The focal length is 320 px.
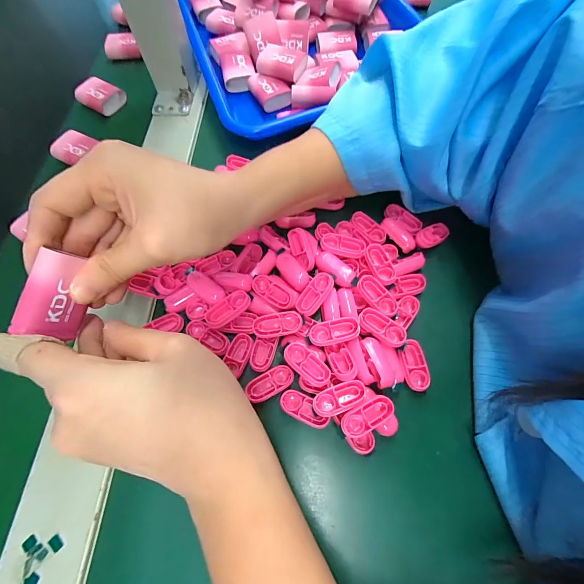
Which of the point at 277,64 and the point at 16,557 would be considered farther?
the point at 277,64

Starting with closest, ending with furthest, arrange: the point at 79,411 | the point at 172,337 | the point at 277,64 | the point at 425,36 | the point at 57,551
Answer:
the point at 79,411
the point at 172,337
the point at 57,551
the point at 425,36
the point at 277,64

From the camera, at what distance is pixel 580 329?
6.76 inches

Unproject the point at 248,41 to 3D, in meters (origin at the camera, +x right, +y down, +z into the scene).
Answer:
(-0.046, -0.269, 0.347)

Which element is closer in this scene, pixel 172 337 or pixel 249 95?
pixel 172 337

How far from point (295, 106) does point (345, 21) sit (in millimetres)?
151

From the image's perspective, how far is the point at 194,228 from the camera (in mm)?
172

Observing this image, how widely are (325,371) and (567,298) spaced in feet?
0.449

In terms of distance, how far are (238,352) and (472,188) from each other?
19.6cm

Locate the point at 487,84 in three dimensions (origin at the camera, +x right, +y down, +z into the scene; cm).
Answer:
(11.4, -12.1, 18.9)

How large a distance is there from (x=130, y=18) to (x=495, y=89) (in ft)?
0.996

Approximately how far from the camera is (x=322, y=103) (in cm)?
30.3

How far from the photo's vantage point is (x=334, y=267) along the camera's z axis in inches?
9.34

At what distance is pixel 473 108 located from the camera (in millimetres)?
197

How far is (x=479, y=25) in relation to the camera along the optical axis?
0.209m

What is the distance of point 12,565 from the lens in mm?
181

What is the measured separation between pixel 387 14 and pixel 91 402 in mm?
490

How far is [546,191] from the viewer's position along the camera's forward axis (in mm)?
181

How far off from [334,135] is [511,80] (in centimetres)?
10.4

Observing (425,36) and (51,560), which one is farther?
(425,36)

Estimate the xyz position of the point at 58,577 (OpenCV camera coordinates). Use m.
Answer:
(-0.131, 0.159, 0.180)

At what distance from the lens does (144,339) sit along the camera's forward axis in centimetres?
16.8

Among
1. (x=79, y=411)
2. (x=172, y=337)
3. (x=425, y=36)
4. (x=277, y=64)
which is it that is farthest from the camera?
(x=277, y=64)
